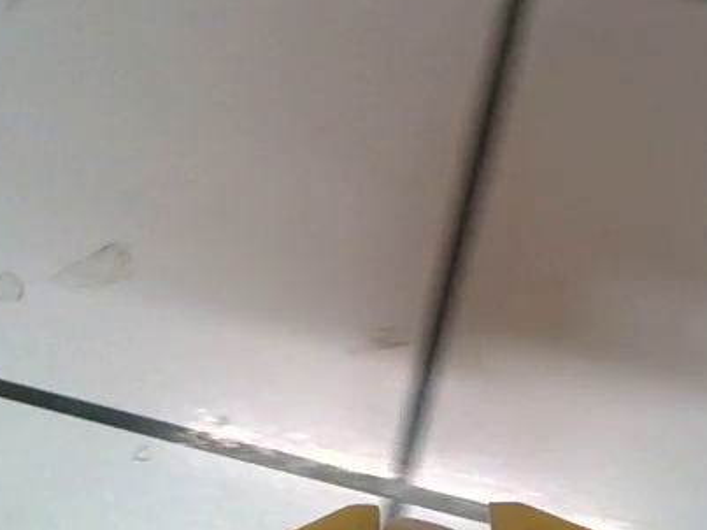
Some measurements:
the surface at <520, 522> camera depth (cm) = 8.0
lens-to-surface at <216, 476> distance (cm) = 14.0
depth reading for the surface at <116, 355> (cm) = 13.9
